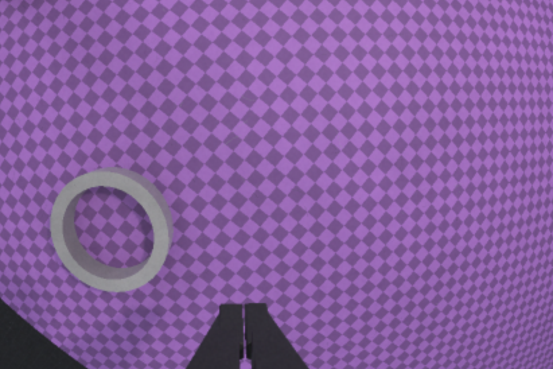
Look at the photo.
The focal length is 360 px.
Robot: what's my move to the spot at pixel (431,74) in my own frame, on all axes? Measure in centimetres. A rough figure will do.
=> Right: 17 cm, up: 13 cm, forward: 14 cm.
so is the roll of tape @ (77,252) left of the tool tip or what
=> Yep.
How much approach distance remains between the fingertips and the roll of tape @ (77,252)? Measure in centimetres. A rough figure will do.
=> Approx. 12 cm.
